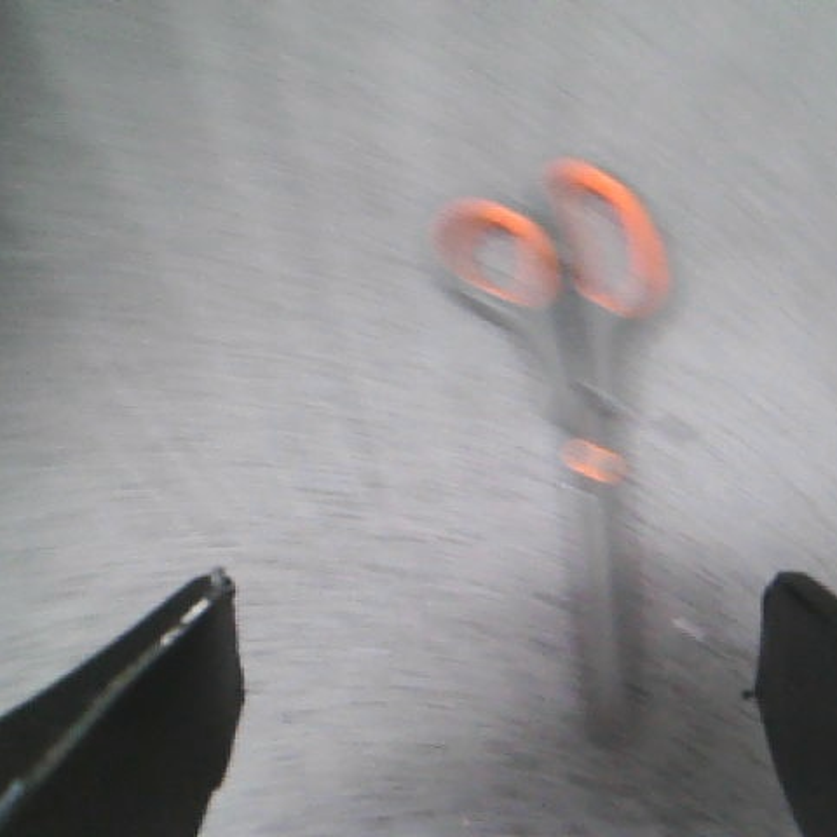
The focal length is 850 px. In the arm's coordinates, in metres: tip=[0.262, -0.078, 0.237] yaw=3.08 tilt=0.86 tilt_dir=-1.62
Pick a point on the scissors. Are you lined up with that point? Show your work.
Scissors: at (576, 326)
Spot straight below the gripper: (522, 748)
Offset right in the picture ≈ 0.021 m
Offset up in the picture ≈ 0.123 m
Picture right, in the arm's axes = (cos(yaw), sin(yaw)) = (cos(3.08), sin(3.08)) = (-0.998, 0.062)
Picture up, in the arm's axes = (-sin(yaw), cos(yaw)) = (-0.062, -0.998)
Move = offset right × picture right + offset up × picture up = 0.021 × (-0.998, 0.062) + 0.123 × (-0.062, -0.998) = (-0.029, -0.121) m
Goal = tip + move = (0.262, -0.078) + (-0.029, -0.121) = (0.233, -0.199) m
Distance to move = √((-0.029)² + (-0.121)²) = 0.124 m
Lined up (within 0.02 m)? 0.124 ≥ 0.02, so no
